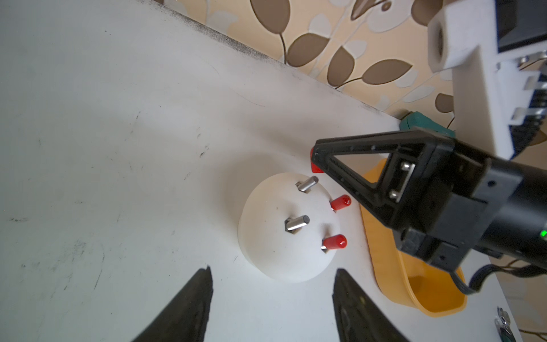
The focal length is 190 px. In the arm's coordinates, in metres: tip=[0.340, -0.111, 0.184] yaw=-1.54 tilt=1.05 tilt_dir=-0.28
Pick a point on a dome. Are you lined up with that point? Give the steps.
Dome: pixel (259, 254)
Spot straight below the gripper: (208, 281)
Offset right in the image ≈ 0.030 m
Offset up in the image ≈ 0.021 m
Image right, in the arm's axes = (cos(yaw), sin(yaw)) = (cos(-1.54), sin(-1.54)) = (0.031, -1.000)
Image up, in the arm's axes = (-sin(yaw), cos(yaw)) = (1.000, 0.031)
Move = offset right × image right + offset up × image up = 0.030 × (0.031, -1.000) + 0.021 × (1.000, 0.031) = (0.022, -0.029) m
New position = tip + move = (0.340, -0.111) + (0.022, -0.029) = (0.362, -0.140) m
Length of the move = √(0.022² + (-0.029)²) = 0.036 m
Lined up (within 0.02 m)? 0.036 ≥ 0.02, so no
